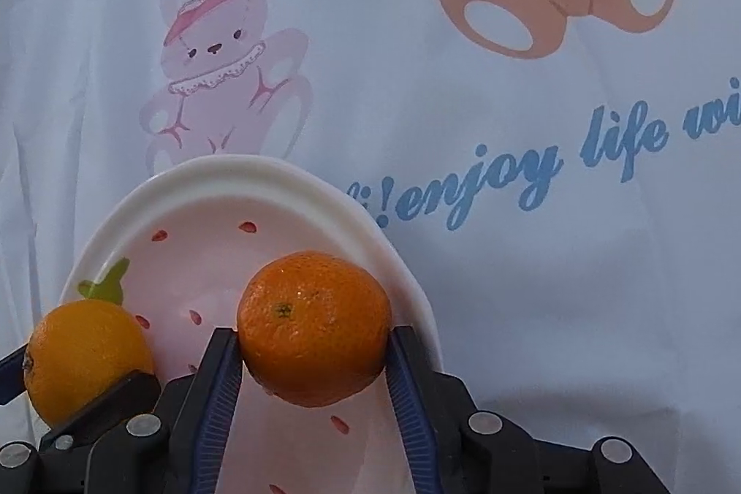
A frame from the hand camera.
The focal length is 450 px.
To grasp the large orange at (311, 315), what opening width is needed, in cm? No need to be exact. ~4 centimetres
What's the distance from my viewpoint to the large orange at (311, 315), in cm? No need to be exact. ~11 centimetres
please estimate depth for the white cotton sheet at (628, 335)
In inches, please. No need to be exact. ~4 inches
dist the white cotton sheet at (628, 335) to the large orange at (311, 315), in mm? ~89 millimetres
